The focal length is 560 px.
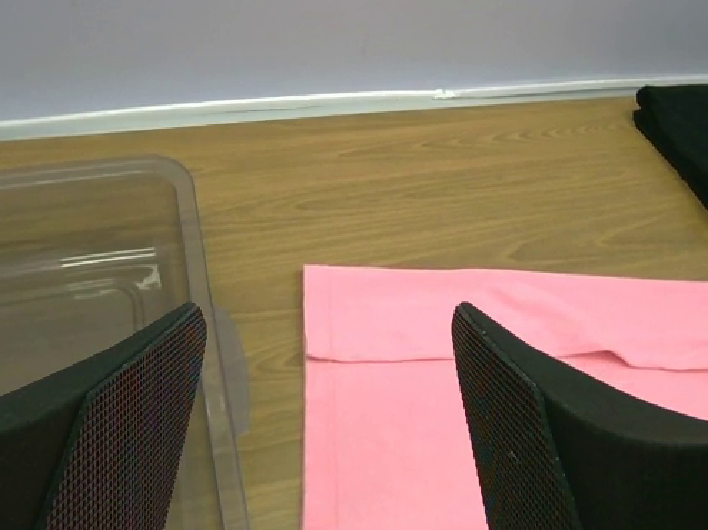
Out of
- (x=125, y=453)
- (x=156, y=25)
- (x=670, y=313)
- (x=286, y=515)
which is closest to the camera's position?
(x=125, y=453)

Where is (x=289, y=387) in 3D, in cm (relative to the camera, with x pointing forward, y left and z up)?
(45.3, 5.2, -9.8)

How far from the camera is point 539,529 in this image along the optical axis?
3.23 inches

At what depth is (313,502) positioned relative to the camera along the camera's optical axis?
40.3 cm

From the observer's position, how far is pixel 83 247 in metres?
0.51

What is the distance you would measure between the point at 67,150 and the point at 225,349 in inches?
12.50

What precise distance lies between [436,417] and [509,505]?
0.36m

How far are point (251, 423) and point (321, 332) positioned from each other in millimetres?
97

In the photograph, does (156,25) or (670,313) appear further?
(156,25)

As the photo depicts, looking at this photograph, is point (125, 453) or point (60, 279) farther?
point (60, 279)

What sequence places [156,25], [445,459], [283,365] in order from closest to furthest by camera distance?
[445,459] < [283,365] < [156,25]

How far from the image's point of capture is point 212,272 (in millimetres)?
510

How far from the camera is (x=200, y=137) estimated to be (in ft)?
2.03

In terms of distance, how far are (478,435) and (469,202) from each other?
0.50m

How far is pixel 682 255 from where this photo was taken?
0.58 m

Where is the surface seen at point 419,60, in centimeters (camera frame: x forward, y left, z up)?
(68.7, -8.2, 25.4)

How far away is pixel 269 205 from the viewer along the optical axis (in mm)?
567

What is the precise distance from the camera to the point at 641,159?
0.67 m

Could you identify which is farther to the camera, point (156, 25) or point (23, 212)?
point (156, 25)

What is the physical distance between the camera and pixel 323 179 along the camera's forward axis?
598 millimetres

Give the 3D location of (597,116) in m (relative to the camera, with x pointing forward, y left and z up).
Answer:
(0.718, -0.315, 0.193)

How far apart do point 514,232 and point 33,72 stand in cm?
53.5

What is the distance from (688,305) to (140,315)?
51.2cm
